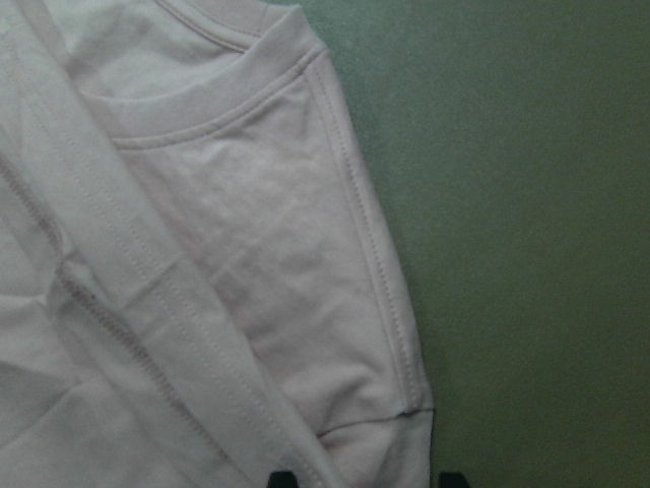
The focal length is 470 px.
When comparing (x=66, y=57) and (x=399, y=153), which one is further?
(x=66, y=57)

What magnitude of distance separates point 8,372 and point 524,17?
23.5cm

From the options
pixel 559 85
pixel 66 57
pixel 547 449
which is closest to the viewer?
pixel 547 449

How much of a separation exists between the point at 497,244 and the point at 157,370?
0.128 m

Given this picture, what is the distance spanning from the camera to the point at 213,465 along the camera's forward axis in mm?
161

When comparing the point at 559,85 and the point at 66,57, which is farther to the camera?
the point at 66,57

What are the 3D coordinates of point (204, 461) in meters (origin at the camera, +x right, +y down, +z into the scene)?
(-0.042, 0.075, 0.161)

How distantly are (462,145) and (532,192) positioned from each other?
2.9cm

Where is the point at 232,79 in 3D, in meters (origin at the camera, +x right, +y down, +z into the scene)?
(-0.037, -0.064, 0.184)

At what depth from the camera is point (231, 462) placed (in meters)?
0.159

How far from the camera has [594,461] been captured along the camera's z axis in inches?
5.83

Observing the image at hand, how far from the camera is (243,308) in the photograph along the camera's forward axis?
16.9 cm

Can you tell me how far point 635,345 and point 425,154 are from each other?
0.309ft

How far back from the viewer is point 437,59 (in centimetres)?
17.7

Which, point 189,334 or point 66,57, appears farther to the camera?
point 66,57

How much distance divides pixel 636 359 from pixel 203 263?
0.150m

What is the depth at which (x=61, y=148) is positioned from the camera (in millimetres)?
183

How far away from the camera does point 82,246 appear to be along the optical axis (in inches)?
7.02

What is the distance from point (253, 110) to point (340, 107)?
0.034m

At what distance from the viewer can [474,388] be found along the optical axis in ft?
0.512

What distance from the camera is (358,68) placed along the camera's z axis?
180 mm

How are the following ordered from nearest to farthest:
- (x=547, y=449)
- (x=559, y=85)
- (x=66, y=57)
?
(x=547, y=449)
(x=559, y=85)
(x=66, y=57)

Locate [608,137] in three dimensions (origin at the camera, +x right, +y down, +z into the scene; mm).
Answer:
(100, -37, 165)
